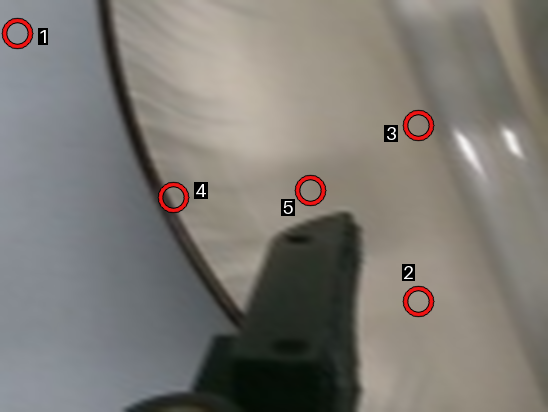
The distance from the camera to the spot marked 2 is 14 centimetres.
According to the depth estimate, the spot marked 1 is 15 centimetres from the camera.
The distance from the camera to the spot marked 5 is 14 centimetres.
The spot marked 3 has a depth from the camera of 15 centimetres.
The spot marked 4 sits 11 centimetres from the camera.
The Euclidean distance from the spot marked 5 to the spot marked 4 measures 3 centimetres.
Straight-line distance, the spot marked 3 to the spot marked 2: 3 centimetres.
